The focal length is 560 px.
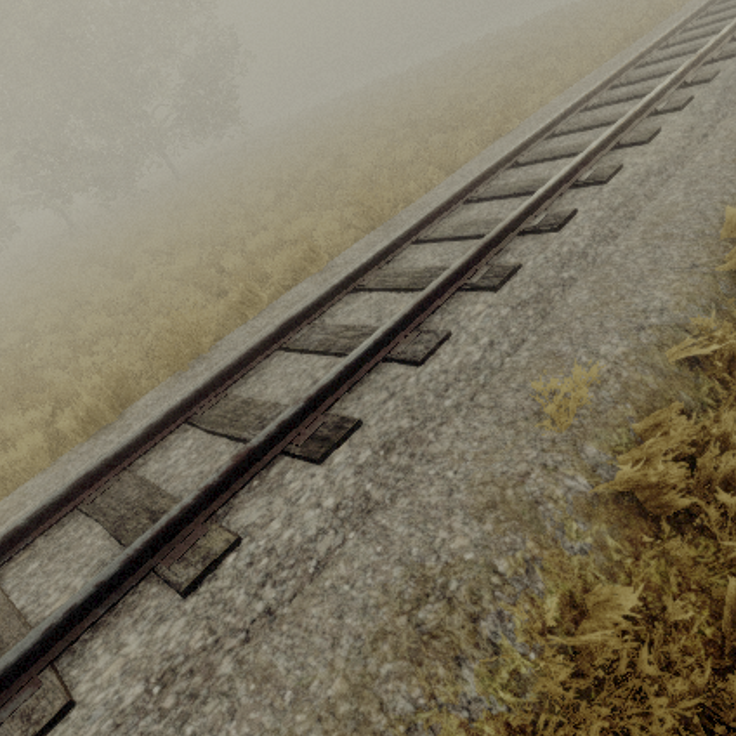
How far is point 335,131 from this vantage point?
2502 cm

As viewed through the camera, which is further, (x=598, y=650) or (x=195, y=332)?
(x=195, y=332)

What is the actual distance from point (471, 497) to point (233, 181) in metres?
23.5

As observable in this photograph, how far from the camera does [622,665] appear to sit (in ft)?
7.44

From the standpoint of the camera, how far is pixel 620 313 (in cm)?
443

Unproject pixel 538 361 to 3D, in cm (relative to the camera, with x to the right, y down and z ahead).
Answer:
(133, -3, 427)

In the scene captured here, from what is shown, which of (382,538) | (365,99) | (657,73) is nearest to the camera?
(382,538)

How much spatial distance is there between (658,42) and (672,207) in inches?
327

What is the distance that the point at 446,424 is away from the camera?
13.2 feet

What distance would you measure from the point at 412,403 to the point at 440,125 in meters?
13.3

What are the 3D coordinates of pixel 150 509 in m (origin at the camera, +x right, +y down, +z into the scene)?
(-1.65, 1.09, 4.19)

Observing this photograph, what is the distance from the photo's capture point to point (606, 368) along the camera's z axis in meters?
3.92

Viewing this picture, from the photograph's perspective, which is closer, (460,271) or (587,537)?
(587,537)

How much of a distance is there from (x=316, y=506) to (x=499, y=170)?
6527 mm

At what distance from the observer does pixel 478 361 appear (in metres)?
4.46

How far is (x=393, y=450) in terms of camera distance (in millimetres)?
3875

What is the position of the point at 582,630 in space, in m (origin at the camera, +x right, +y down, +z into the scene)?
(1.09, 1.33, 2.66)

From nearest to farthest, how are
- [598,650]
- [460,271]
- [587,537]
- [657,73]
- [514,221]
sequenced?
[598,650] → [587,537] → [460,271] → [514,221] → [657,73]

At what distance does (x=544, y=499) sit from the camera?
3.16m

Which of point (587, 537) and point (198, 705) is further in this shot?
point (587, 537)

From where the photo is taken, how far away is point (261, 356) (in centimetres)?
585
